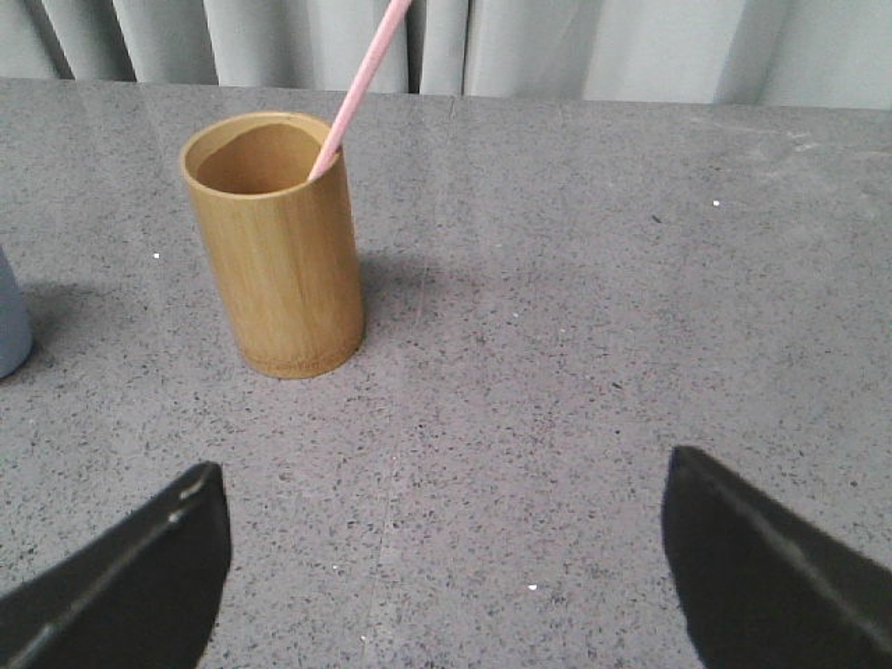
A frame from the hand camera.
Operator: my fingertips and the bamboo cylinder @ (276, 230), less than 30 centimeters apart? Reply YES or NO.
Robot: YES
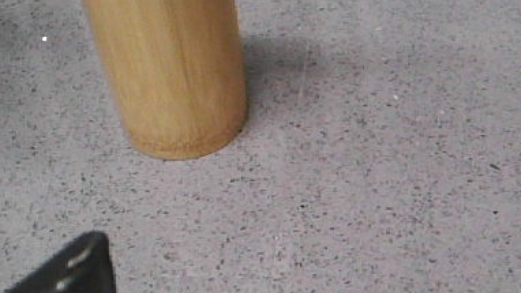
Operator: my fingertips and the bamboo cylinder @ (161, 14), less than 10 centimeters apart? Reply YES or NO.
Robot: NO
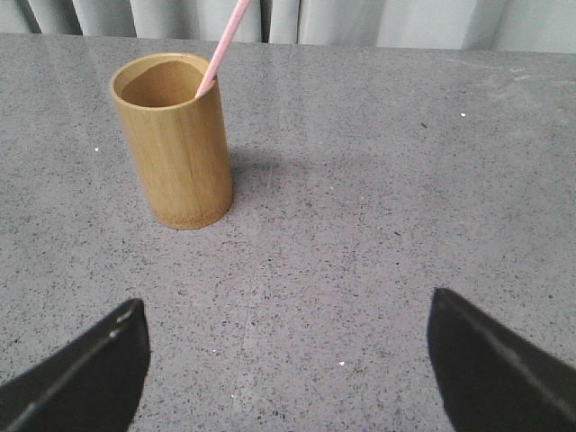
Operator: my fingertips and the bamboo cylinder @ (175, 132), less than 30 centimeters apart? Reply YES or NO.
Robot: YES
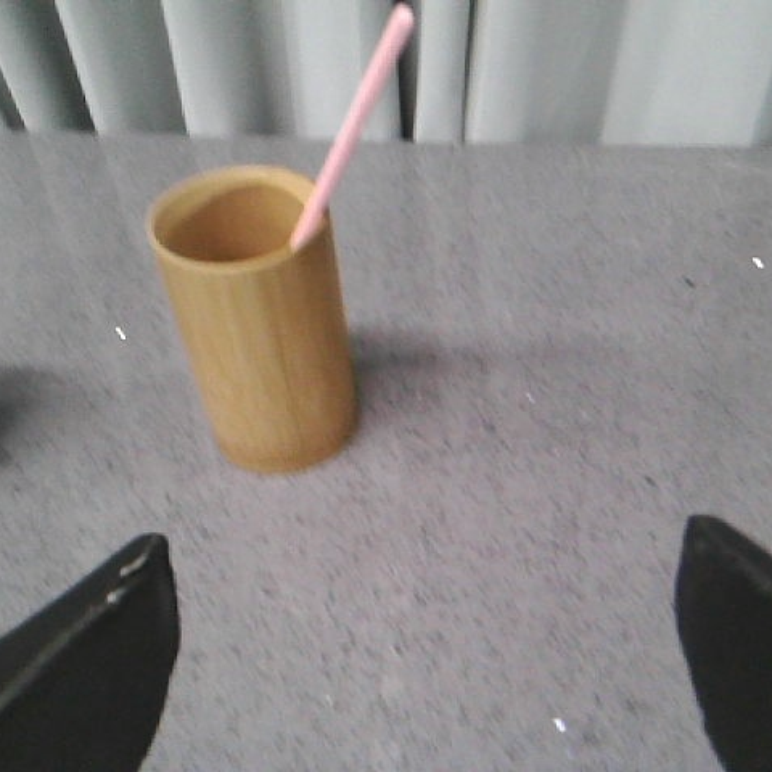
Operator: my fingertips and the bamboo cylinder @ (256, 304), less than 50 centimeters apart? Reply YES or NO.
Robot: YES
